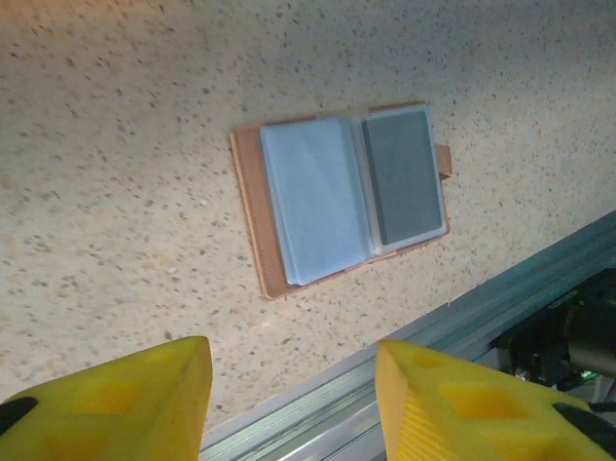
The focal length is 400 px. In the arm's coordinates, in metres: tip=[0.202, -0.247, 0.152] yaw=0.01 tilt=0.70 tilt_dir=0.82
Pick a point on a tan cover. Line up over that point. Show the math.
Tan cover: pixel (247, 147)
Spot straight below the gripper: (163, 279)
Offset right in the image: about 0.046 m
Offset up in the image: about 0.076 m
Image right, in the arm's axes = (cos(yaw), sin(yaw)) = (cos(0.01), sin(0.01)) = (1.000, 0.010)
Image up, in the arm's axes = (-sin(yaw), cos(yaw)) = (-0.010, 1.000)
Move = offset right * image right + offset up * image up = 0.046 * (1.000, 0.010) + 0.076 * (-0.010, 1.000) = (0.045, 0.076) m
Goal = tip + move = (0.202, -0.247) + (0.045, 0.076) = (0.247, -0.171) m
Length of the move = sqrt(0.045^2 + 0.076^2) = 0.088 m
Lined up already (within 0.02 m)? 0.088 >= 0.02, so no
